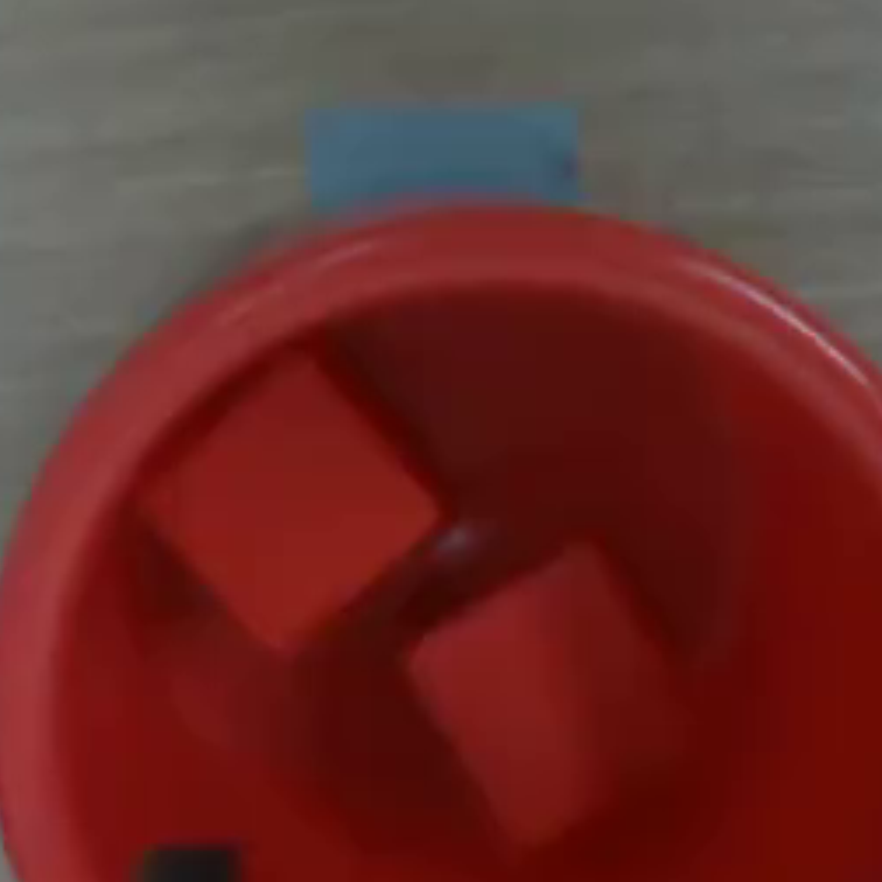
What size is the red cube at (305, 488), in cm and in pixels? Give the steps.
Actual size ≈ 2.8 cm
Edge pixels: (205, 580), (373, 427)
Size in pixels = √((373 − 205)² + (580 − 427)²) = 227 px
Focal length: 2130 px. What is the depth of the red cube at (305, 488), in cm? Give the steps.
Distance from the camera = focal length × actual size / size in pixels = 2130 × 2.8 / 227 = 26.3 cm
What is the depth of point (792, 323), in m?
0.194
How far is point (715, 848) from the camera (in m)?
0.238
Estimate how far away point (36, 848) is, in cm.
19.9
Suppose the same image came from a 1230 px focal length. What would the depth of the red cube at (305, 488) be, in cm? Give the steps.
Distance from the camera = focal length × actual size / size in pixels = 1230 × 2.8 / 227 = 15.2 cm
